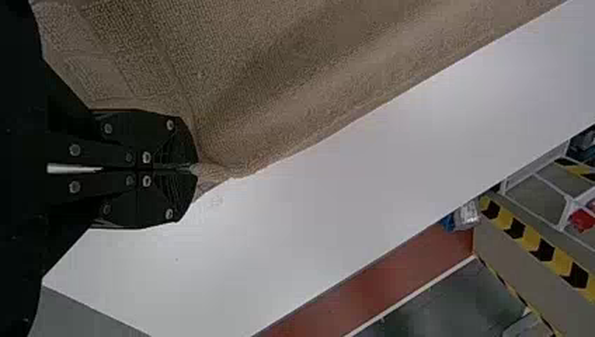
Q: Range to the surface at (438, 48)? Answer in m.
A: approximately 0.295 m
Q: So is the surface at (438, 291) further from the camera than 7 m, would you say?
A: no
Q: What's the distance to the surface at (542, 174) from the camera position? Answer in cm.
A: approximately 214.0 cm
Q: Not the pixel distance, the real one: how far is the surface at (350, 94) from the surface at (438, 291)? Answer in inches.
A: approximately 127.4 in
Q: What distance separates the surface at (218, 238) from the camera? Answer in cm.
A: approximately 32.9 cm
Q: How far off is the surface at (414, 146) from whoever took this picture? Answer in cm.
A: approximately 37.6 cm
